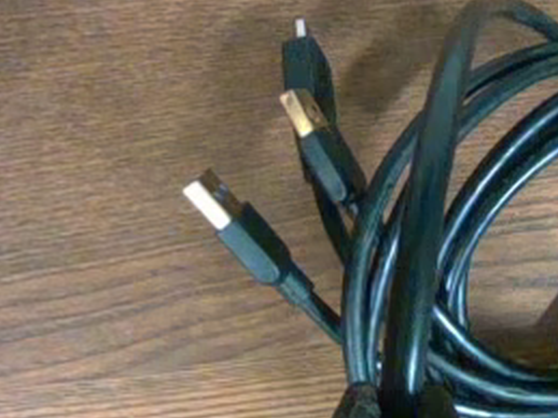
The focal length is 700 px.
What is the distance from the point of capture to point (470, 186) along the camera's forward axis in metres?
0.189

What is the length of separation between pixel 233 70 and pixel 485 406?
0.429 feet

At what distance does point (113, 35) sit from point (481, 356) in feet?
0.504

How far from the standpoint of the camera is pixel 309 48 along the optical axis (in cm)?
21.5

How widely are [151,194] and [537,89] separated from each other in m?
0.131

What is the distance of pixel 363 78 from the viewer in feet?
0.752

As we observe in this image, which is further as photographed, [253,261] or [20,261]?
[20,261]

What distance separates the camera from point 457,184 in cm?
22.2

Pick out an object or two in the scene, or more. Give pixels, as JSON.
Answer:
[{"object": "cables", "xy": [393, 304]}]

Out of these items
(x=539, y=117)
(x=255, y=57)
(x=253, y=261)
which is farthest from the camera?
(x=255, y=57)

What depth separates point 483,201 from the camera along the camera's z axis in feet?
0.627

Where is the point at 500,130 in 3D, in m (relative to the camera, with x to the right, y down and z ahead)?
(0.074, -0.026, 0.224)

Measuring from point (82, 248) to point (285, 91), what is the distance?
0.269 feet

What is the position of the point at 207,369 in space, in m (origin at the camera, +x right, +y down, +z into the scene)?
(-0.021, 0.050, 0.230)

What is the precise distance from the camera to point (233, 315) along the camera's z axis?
0.755 feet

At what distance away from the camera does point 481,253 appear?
0.223m

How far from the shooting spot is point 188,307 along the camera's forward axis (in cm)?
23.1
